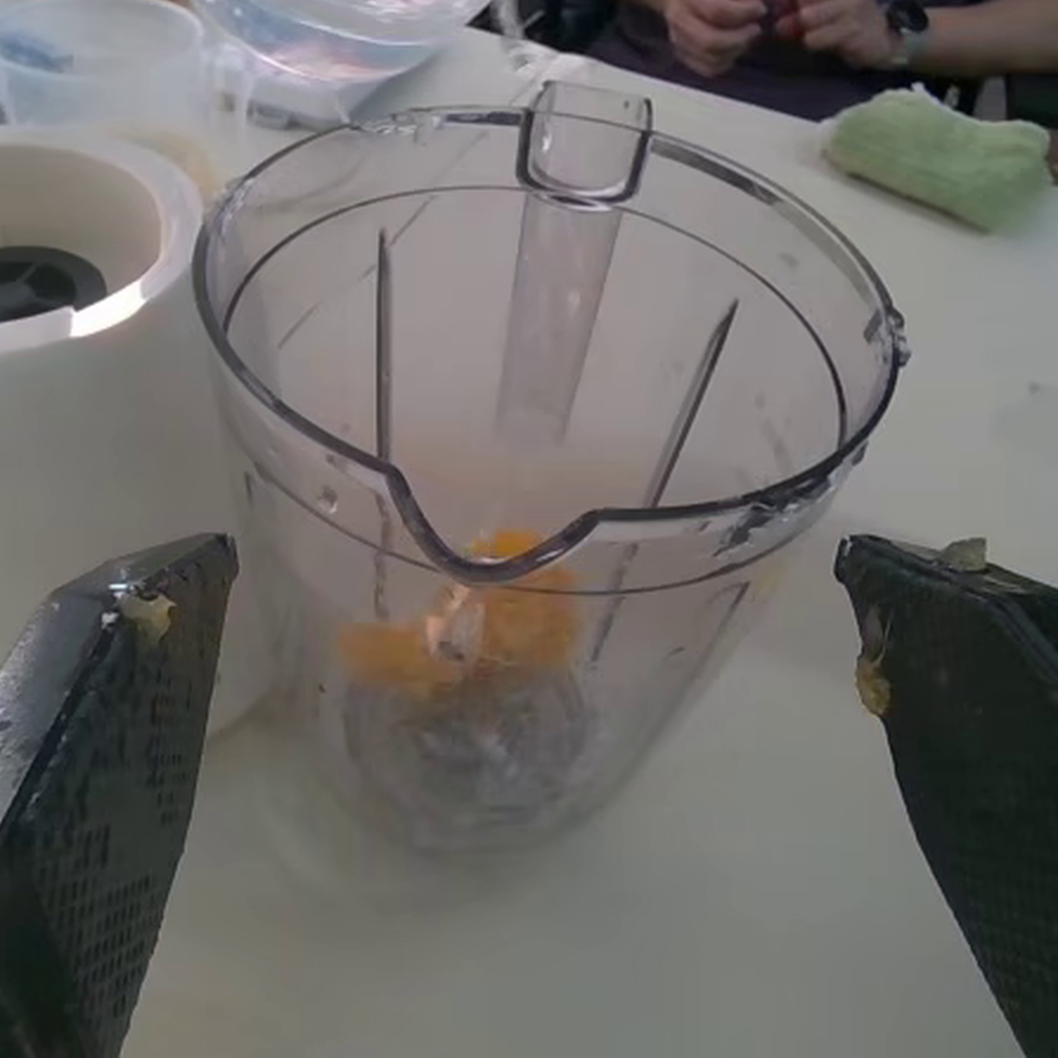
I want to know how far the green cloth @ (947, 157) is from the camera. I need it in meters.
I'd estimate 0.579 m.
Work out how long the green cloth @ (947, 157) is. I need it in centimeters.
My estimate is 13.2 cm.
